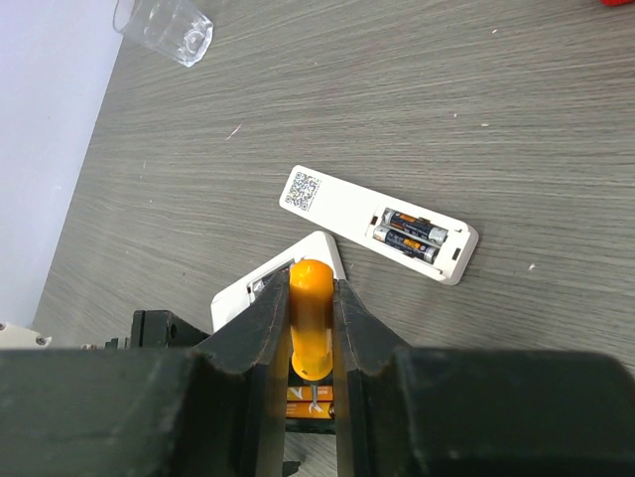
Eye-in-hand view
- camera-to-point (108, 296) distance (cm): 49.8
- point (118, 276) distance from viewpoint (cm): 49.3
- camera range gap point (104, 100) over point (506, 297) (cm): 47.0
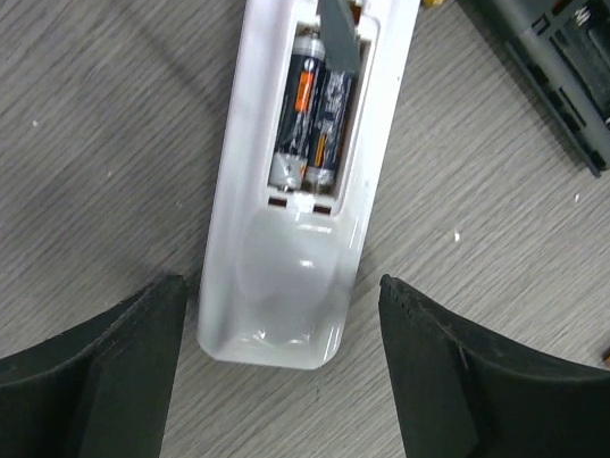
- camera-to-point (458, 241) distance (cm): 16.6
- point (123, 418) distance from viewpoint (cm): 9.2
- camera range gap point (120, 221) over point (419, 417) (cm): 3.7
